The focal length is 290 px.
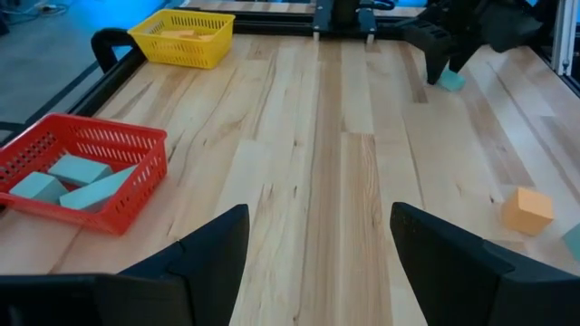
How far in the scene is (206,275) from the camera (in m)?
0.068

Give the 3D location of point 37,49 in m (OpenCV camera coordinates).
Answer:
(-2.028, -0.926, 2.308)

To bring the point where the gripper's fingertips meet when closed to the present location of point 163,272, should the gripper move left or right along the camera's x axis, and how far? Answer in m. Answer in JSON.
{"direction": "left", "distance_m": 0.037}

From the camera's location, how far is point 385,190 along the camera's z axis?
330mm

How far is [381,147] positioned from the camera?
1.238 feet

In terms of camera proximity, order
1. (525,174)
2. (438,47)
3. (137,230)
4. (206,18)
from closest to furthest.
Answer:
(137,230) → (525,174) → (438,47) → (206,18)

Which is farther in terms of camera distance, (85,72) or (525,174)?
(85,72)

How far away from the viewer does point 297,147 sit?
14.88 inches

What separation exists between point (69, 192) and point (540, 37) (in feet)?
2.609

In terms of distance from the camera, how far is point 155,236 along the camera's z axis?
0.291 m

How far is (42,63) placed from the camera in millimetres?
2155

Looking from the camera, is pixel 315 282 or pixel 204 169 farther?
pixel 204 169

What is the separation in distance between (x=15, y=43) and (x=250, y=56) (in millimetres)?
2943

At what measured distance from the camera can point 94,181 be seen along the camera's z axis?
0.315m

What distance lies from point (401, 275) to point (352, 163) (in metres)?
0.142

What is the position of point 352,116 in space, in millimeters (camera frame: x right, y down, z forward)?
(86, -71, 420)

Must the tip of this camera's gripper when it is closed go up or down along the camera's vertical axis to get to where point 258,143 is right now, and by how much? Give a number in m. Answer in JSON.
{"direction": "up", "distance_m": 0.048}

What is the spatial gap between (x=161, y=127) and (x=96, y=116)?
0.106 m

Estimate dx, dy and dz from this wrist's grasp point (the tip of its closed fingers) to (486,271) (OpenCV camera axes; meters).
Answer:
(0.030, 0.003, -0.049)

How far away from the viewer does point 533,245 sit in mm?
283

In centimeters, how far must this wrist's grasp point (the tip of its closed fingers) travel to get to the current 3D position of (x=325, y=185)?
22.7

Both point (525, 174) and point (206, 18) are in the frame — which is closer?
point (525, 174)

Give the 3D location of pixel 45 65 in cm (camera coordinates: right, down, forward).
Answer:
(-182.6, -74.1, 214.5)

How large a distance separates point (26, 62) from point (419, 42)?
9.390 ft

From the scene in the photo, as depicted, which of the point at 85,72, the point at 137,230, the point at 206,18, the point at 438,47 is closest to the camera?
the point at 137,230

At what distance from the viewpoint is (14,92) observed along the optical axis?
6.265ft

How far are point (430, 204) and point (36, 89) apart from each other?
99.30 inches
